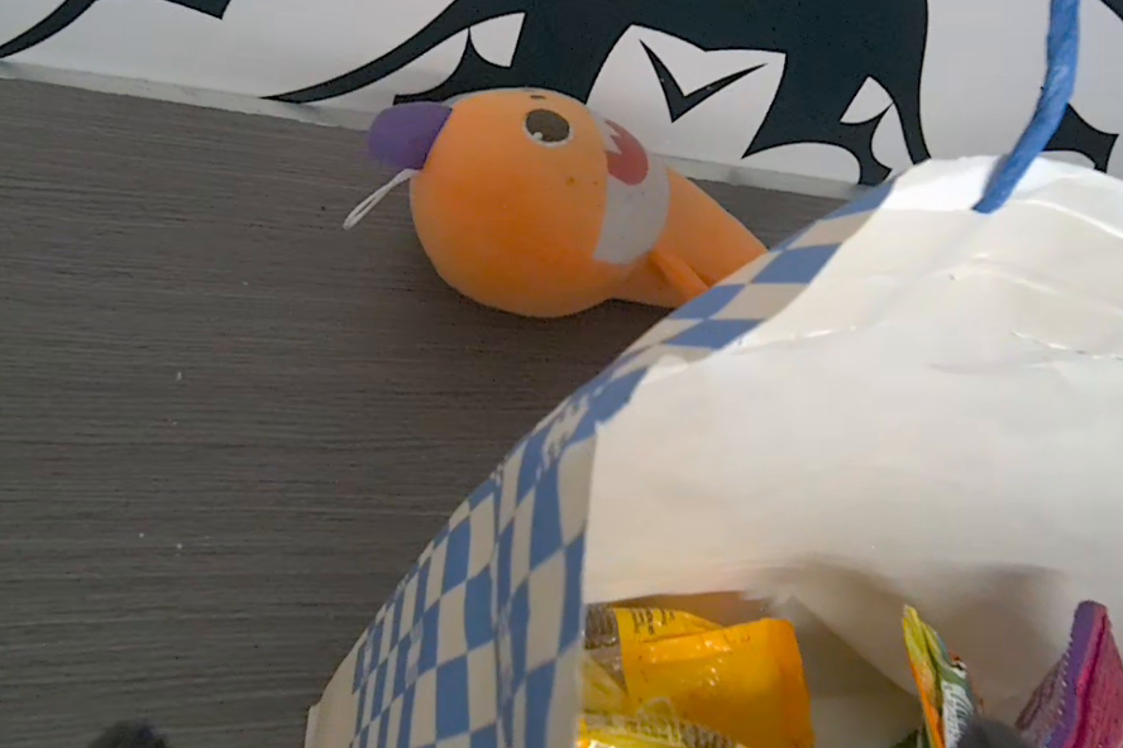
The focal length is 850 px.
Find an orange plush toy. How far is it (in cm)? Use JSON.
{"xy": [563, 221], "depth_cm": 36.9}
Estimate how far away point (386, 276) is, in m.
0.437
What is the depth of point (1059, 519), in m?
0.259
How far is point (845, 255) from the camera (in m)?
0.158
